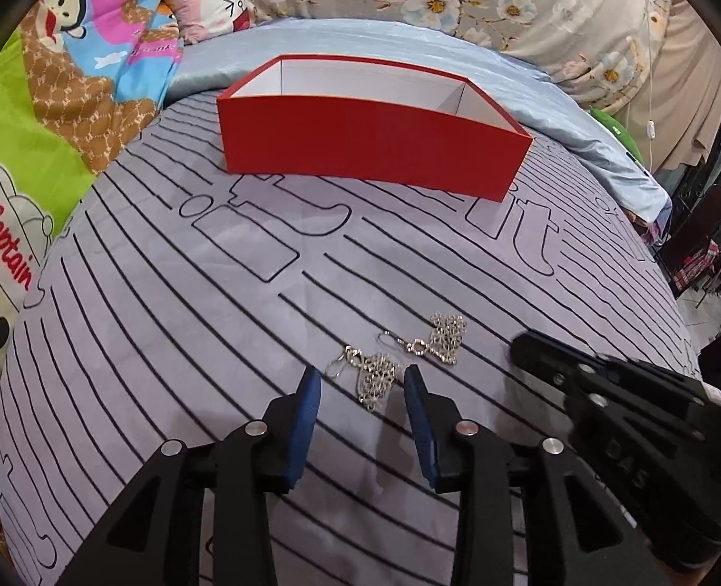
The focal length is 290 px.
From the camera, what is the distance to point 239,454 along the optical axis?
0.064 metres

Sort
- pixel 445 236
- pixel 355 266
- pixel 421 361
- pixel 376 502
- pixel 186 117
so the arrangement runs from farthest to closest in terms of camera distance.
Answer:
1. pixel 186 117
2. pixel 445 236
3. pixel 355 266
4. pixel 421 361
5. pixel 376 502

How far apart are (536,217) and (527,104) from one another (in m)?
0.337

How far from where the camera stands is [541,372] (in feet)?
0.385

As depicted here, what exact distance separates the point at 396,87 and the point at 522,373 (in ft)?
1.082

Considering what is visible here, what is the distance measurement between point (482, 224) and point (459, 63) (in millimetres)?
585

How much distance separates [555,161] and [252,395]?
0.438 m

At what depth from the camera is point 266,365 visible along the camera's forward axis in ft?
0.418

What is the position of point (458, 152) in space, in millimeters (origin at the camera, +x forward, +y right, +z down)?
(184, 70, -100)

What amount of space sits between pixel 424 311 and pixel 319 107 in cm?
14.2

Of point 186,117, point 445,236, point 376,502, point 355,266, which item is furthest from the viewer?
point 186,117

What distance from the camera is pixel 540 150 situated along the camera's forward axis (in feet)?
1.054

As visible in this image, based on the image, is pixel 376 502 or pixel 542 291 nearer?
pixel 376 502

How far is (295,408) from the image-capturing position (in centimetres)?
8.8

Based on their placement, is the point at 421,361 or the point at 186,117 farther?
the point at 186,117

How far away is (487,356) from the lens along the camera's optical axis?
0.142 metres

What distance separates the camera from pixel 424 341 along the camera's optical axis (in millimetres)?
144

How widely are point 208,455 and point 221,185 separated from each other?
0.188 metres

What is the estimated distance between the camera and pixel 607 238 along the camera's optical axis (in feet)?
0.749

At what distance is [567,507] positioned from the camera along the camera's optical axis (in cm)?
4.1

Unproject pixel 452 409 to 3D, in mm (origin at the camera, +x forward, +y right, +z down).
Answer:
(88, 31, 38)

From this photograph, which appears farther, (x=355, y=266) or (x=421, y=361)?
(x=355, y=266)

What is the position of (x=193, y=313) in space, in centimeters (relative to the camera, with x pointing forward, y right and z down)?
(13.4, -8.7, 1.0)
